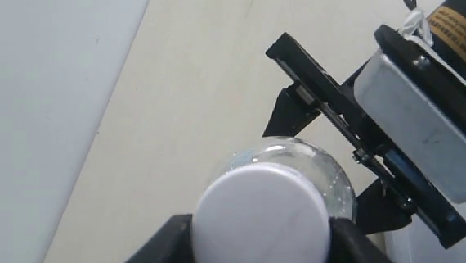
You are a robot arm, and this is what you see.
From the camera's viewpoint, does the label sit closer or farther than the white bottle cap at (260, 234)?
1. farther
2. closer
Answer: 1. farther
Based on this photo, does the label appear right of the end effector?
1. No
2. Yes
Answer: 2. Yes
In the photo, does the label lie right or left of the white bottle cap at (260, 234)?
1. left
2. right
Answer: 2. right
